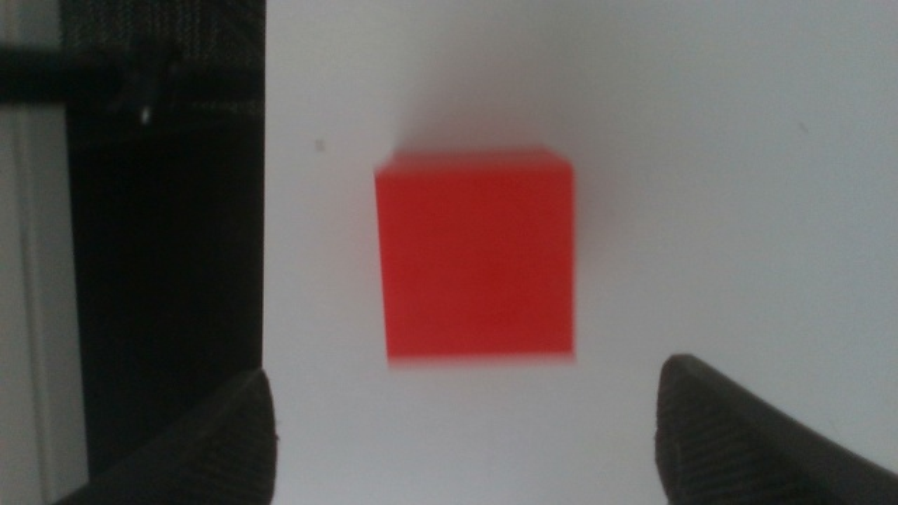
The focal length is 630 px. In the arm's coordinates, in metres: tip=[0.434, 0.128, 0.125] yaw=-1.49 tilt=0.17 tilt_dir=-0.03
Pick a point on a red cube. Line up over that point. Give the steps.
Red cube: pixel (477, 258)
Where the gripper would land: (461, 338)
Offset right in the picture ≈ 0.005 m
Offset up in the picture ≈ 0.021 m
Picture right, in the arm's axes = (cos(yaw), sin(yaw)) = (cos(-1.49), sin(-1.49)) = (0.081, -0.997)
Picture up, in the arm's axes = (-sin(yaw), cos(yaw)) = (0.997, 0.081)
Move = offset right × picture right + offset up × picture up = 0.005 × (0.081, -0.997) + 0.021 × (0.997, 0.081) = (0.021, -0.003) m
Target = tip + move = (0.434, 0.128) + (0.021, -0.003) = (0.455, 0.125) m
Length of the move = √(0.021² + (-0.003)²) = 0.021 m
Lined up before moving (within 0.02 m)? 0.021 ≥ 0.02, so no
